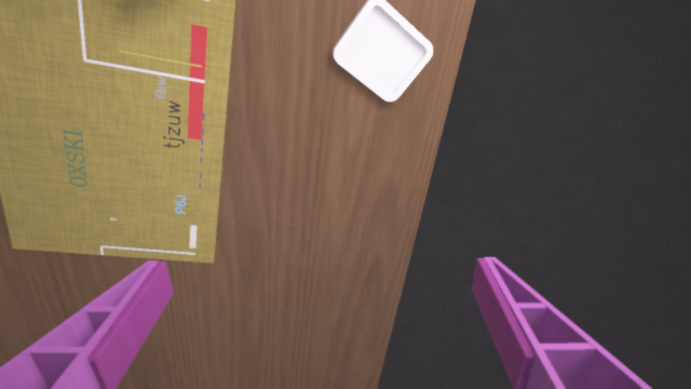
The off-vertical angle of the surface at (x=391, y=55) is 90 degrees.
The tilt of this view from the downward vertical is 31 degrees.
